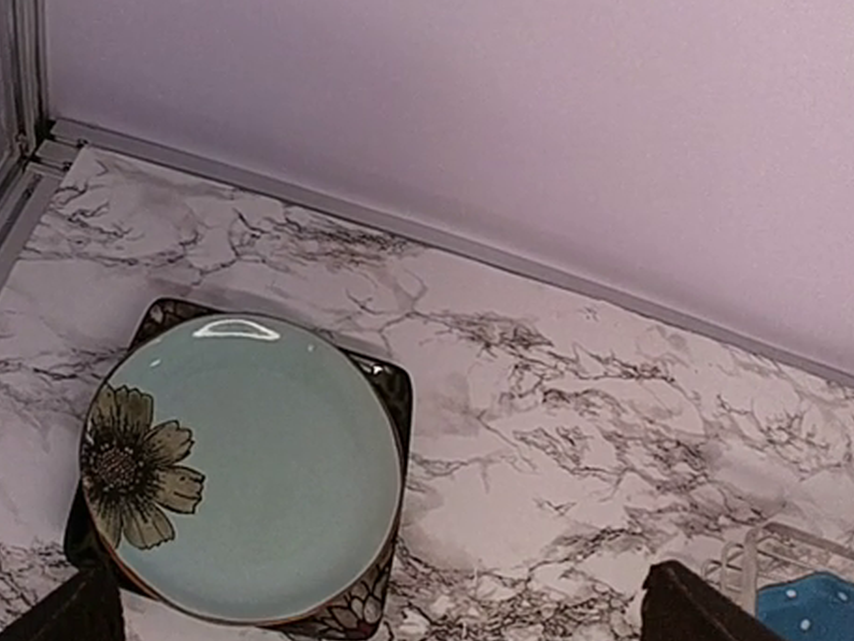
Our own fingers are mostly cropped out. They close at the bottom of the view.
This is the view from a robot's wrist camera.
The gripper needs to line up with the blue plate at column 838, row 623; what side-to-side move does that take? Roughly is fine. The arm's lateral step to align the jaws with the blue plate at column 838, row 623 is 305 millimeters right.
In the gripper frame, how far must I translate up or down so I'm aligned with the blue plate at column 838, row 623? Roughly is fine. Measured in the wrist cam image, the blue plate at column 838, row 623's vertical distance from the end effector's aim line is 240 millimeters down.
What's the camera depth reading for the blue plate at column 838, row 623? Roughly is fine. From the viewpoint of this photo, the blue plate at column 838, row 623 is 297 millimeters away.
